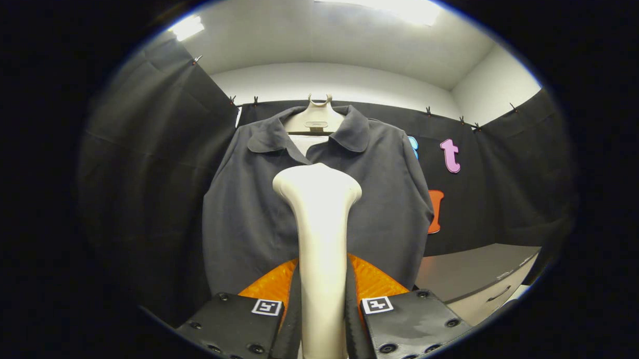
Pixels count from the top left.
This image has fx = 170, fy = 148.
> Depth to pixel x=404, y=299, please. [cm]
Close to 5.6 cm.
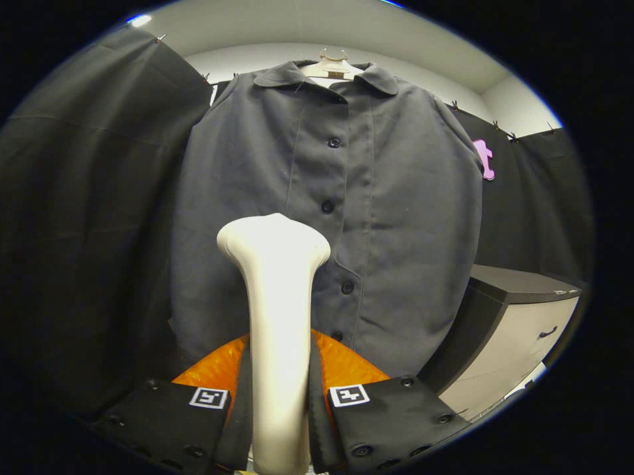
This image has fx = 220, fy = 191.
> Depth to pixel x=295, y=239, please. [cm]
Close to 15.3 cm.
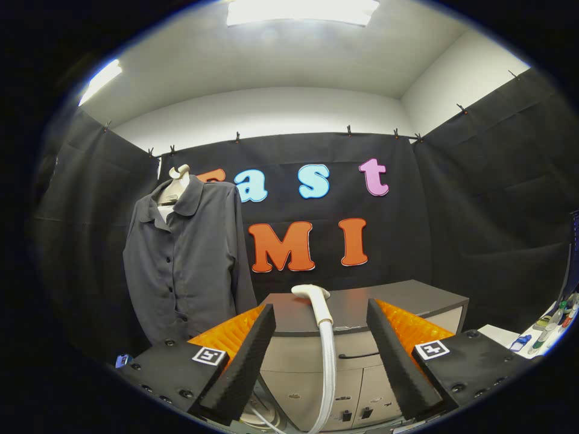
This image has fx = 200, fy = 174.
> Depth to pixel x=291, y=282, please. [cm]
Close to 112.5 cm.
